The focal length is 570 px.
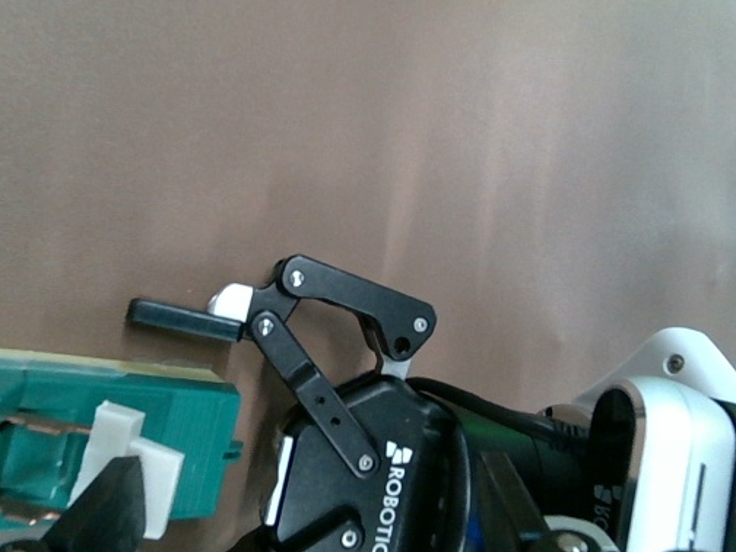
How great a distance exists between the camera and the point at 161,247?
19.9 centimetres

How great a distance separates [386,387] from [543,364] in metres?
0.17

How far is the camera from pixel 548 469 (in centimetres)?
19.3

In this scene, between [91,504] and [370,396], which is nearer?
[91,504]

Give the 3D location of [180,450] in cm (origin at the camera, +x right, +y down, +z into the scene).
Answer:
(-6.0, 5.5, 17.9)

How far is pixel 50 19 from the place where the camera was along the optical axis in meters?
0.17

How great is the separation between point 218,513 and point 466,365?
14.2cm

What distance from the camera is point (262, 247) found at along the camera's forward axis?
22.3 cm

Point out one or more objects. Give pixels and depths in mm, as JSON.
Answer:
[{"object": "lever", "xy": [162, 479], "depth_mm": 158}]

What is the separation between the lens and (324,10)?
0.23m

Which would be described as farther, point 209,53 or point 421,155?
point 421,155

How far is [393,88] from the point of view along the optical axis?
251 mm

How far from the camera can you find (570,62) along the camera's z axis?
12.67 inches

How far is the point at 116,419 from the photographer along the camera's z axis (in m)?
0.16

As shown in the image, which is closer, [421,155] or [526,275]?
[421,155]

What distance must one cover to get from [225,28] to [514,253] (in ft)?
0.62

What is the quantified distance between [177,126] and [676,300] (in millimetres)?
383

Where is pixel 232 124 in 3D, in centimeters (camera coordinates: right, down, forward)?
(-5.1, -5.7, 20.9)
